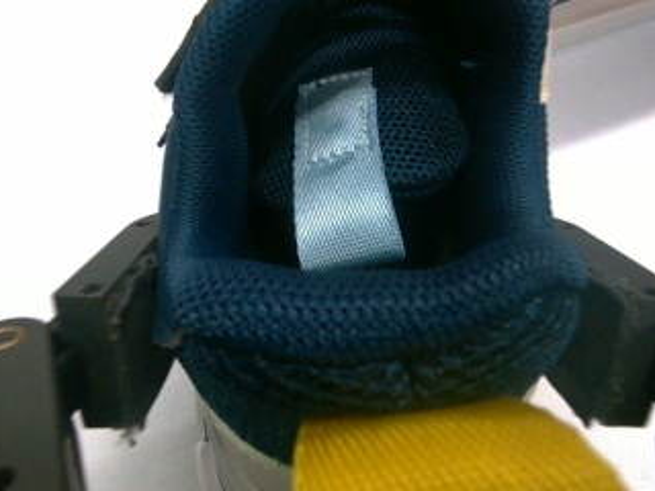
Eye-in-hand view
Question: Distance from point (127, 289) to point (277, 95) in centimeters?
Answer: 4.2

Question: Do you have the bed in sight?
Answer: no

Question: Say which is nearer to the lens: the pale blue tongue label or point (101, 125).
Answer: pale blue tongue label

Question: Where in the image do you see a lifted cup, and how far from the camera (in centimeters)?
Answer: can't see any lifted cup

